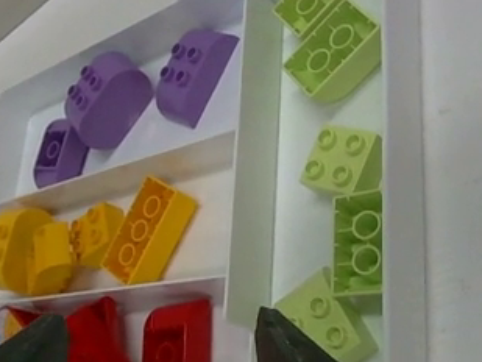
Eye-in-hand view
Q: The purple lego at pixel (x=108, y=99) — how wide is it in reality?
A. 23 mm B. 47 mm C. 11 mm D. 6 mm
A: B.
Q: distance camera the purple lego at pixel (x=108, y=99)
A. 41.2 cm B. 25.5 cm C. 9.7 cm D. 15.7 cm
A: A.
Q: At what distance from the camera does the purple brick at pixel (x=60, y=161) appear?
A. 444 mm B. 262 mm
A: A.
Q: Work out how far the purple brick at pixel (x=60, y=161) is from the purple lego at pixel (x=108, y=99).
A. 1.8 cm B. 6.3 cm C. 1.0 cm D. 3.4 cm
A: B.
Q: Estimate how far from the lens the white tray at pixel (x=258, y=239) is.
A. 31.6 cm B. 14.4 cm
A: A.
